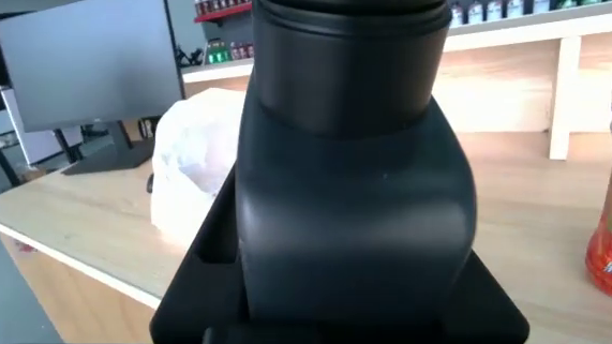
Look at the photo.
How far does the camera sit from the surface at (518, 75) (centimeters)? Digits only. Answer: 53.7
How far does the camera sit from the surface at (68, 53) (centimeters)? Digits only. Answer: 80.4
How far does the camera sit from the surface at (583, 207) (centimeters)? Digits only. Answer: 38.1
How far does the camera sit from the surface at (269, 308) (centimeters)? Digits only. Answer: 6.3
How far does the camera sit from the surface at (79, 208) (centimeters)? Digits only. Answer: 66.6
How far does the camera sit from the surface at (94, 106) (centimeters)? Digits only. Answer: 85.3
